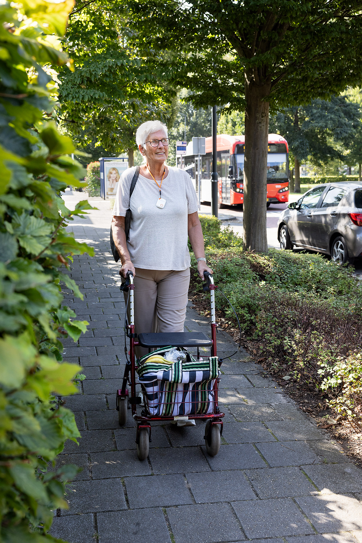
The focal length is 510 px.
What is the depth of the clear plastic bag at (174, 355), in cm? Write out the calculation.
Edges: (163, 354), (185, 355)
True span ≈ 14.3 cm
Apparent span = √((185 - 163)² + (355 - 354)²) = 22 px
Depth = focal length · true span / apparent span = 510 · 14.3 / 22 = 331.5 cm
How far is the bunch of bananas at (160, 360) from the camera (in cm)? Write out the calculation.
Edges: (146, 359), (173, 361)
True span ≈ 16.7 cm
Apparent span = √((173 - 146)² + (361 - 359)²) = 27 px
Depth = focal length · true span / apparent span = 510 · 16.7 / 27 = 315.4 cm
